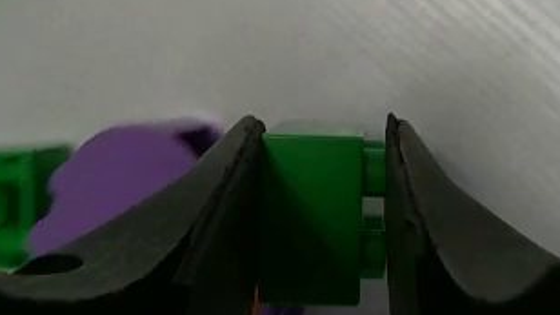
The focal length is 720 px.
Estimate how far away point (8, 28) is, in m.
0.212
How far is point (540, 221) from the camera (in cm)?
18.6
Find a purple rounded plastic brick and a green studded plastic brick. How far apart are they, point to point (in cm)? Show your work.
Purple rounded plastic brick: pixel (124, 162), depth ≈ 17.1 cm
Green studded plastic brick: pixel (317, 237), depth ≈ 13.4 cm
Offset across the image ≈ 4.9 cm
Depth offset = 17.1 − 13.4 = 3.7 cm
Distance = √(offset across the image² + depth offset²) = √(4.9² + 3.7²) = 6.1 cm
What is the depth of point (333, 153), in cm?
13.4
